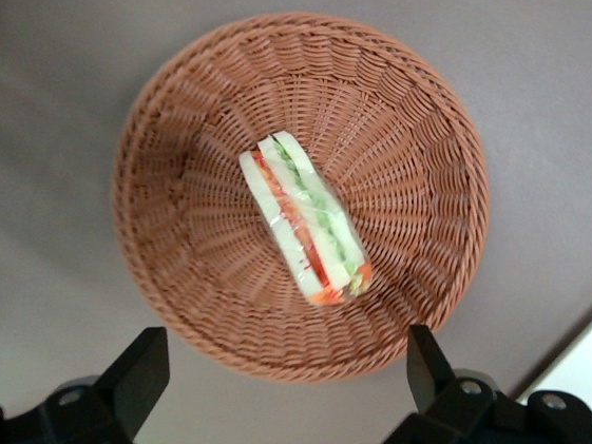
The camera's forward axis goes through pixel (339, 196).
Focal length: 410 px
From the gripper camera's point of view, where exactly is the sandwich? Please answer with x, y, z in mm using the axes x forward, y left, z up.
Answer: (271, 22, -18)
